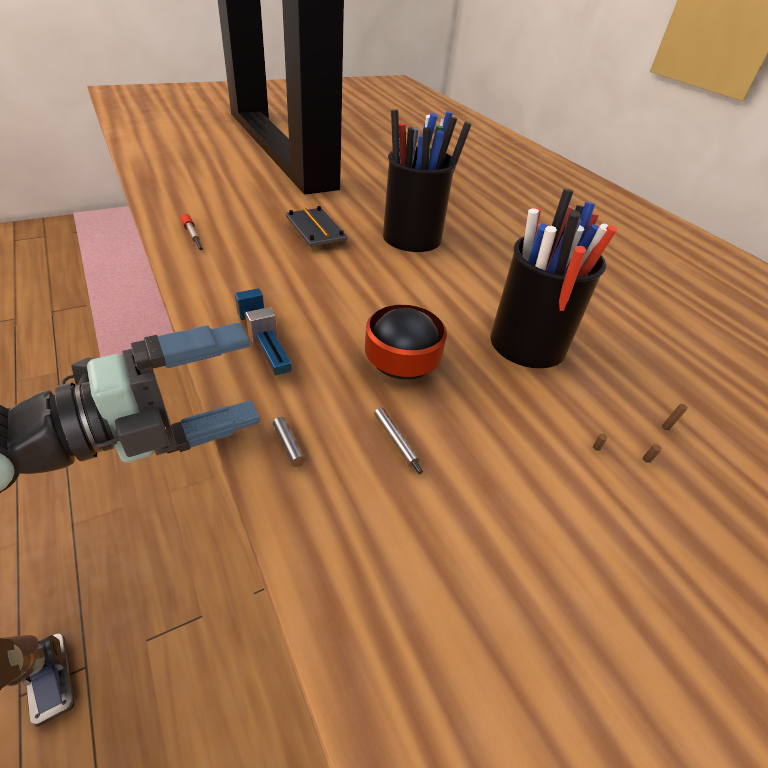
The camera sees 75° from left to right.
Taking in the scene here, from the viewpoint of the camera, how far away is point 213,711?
1010 millimetres

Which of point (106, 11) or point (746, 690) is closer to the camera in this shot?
point (746, 690)

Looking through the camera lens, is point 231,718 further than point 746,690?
Yes

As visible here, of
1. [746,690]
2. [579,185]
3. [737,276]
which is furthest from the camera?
[579,185]

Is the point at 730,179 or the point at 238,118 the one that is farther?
the point at 730,179

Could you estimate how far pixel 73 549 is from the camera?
123.0cm

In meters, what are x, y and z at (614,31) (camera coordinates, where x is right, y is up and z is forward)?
(0.907, 1.387, 1.955)

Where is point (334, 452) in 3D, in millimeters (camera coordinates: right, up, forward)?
(-54, -74, 537)

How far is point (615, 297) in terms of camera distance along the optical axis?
2.673 feet

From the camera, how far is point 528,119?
2454 mm

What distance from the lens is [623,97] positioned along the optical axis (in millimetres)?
1996

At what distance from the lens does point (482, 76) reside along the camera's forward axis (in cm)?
265.0

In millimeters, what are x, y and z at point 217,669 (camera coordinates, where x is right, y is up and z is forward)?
(-357, -612, 1065)

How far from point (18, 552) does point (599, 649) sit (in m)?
1.351

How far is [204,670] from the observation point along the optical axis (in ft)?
3.483

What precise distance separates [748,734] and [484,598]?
21.1 cm

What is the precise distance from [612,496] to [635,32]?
2.114 meters

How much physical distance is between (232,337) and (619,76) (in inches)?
87.42

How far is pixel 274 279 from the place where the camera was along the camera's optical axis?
772 millimetres

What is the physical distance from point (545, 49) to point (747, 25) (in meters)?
0.911

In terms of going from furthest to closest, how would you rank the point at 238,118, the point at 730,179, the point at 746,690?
the point at 730,179
the point at 238,118
the point at 746,690

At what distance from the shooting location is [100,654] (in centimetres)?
106.8

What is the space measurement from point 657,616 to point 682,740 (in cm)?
9.2
